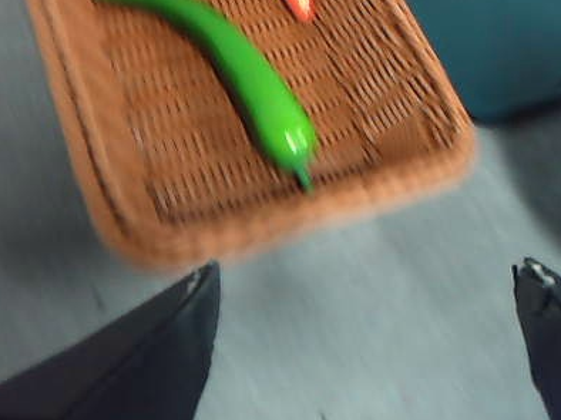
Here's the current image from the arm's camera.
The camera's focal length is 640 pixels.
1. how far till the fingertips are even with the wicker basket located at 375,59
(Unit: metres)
It's 0.266 metres.
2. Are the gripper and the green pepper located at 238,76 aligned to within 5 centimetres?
No.
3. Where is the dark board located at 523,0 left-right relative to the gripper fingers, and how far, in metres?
0.120 metres to the right, more or less.
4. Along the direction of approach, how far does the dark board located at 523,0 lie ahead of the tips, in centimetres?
40.3 centimetres more.
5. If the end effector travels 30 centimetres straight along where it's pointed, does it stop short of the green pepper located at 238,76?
No.
